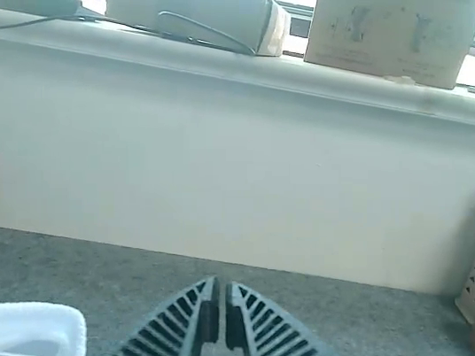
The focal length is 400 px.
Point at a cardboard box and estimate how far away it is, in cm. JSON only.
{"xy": [394, 30], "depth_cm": 41.5}
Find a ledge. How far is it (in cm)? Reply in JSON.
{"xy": [354, 89], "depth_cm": 42.7}
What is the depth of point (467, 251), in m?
0.53
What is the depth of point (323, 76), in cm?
42.0
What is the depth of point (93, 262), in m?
0.48
